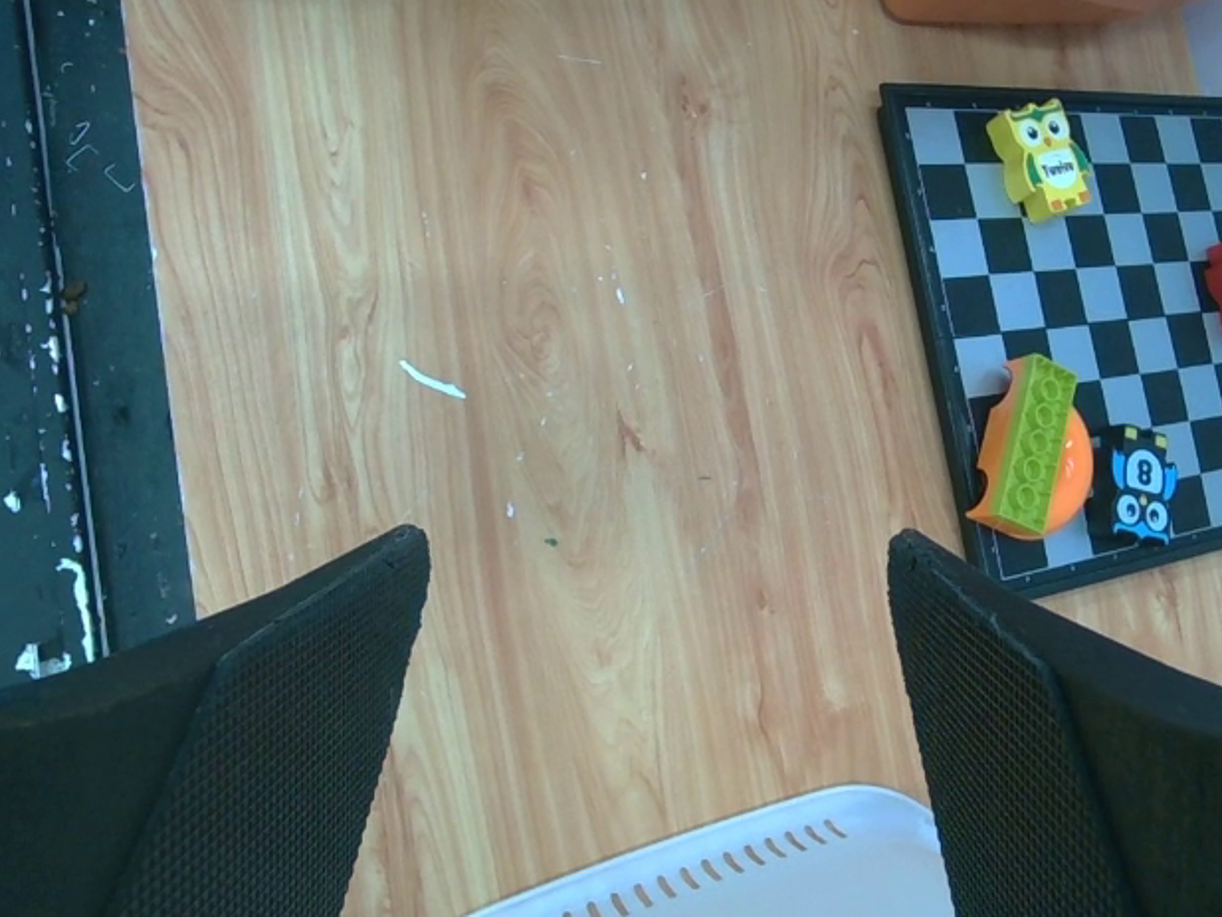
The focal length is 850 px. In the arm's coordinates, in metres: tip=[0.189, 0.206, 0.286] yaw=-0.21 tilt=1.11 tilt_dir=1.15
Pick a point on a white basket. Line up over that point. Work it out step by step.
White basket: pixel (834, 852)
Going straight down, the gripper lands at: (448, 584)
Error right in the picture ≈ 0.192 m
Error up in the picture ≈ -0.130 m
Picture right, in the arm's axes = (cos(yaw), sin(yaw)) = (cos(-0.21), sin(-0.21)) = (0.978, -0.208)
Picture up, in the arm's axes = (-sin(yaw), cos(yaw)) = (0.208, 0.978)
Move = error right × picture right + error up × picture up = 0.192 × (0.978, -0.208) + (-0.130) × (0.208, 0.978) = (0.161, -0.167) m
Goal = tip + move = (0.189, 0.206) + (0.161, -0.167) = (0.350, 0.039) m
Length of the move = √(0.161² + (-0.167)²) = 0.232 m
Lined up before moving (within 0.02 m)? 0.232 ≥ 0.02, so no
